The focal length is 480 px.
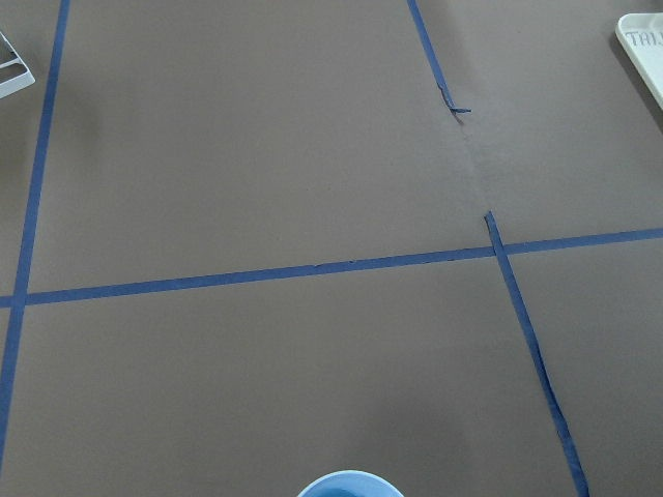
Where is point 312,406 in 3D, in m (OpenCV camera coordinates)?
(-0.015, 0.115, 0.358)

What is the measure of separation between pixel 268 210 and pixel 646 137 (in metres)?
0.409

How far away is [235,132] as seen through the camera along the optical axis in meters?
0.470

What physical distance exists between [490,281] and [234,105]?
0.986 feet

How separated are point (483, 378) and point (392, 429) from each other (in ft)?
0.274

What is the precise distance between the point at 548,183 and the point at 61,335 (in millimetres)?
451

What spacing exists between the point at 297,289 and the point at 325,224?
6.8 cm

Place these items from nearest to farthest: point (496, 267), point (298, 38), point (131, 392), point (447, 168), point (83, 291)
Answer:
point (131, 392) < point (83, 291) < point (496, 267) < point (447, 168) < point (298, 38)

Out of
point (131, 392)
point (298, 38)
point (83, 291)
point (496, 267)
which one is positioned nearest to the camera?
point (131, 392)

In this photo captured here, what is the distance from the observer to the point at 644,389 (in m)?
0.383

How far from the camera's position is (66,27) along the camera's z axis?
20.38 inches

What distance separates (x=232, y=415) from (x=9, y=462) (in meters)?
0.151

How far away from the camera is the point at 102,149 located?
0.448m

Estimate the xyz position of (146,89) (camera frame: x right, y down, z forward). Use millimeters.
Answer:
(-187, -164, 486)

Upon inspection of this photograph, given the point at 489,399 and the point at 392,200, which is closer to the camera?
the point at 489,399

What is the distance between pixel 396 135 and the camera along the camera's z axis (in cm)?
48.5

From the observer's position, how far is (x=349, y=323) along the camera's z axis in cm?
39.0

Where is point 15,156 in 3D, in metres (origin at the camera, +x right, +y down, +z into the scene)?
(-0.289, -0.086, 0.437)

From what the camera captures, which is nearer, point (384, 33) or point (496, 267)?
point (496, 267)

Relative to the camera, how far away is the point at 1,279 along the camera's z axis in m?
0.384

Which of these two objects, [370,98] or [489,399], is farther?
[370,98]

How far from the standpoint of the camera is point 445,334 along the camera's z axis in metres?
0.392

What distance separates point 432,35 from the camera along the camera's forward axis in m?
0.558
